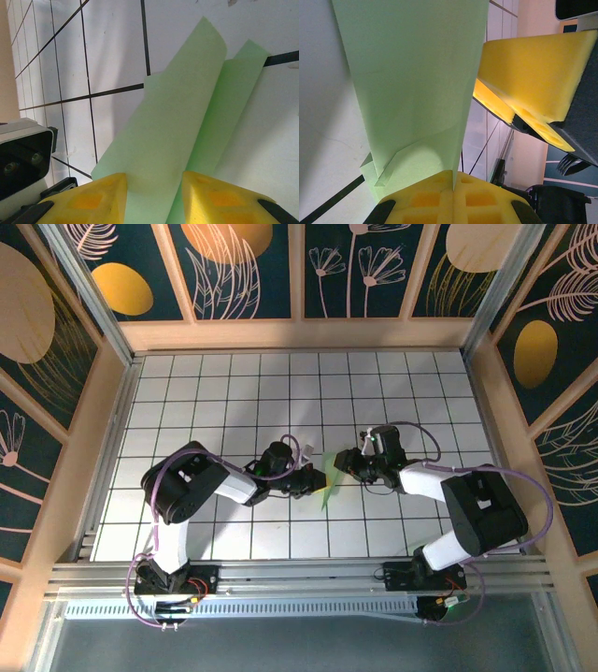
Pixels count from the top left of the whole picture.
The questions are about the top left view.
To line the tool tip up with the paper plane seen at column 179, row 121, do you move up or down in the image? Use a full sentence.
In the wrist camera image, pointing straight at the paper plane seen at column 179, row 121 requires the gripper to move up.
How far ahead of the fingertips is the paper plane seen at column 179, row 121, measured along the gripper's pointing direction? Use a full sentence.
Projected onto the approach axis, the distance from the fingertips to the paper plane seen at column 179, row 121 comes to 0.6 centimetres.
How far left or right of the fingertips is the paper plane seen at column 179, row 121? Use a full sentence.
The lateral offset of the paper plane seen at column 179, row 121 from the gripper fingertips is 1.2 centimetres right.
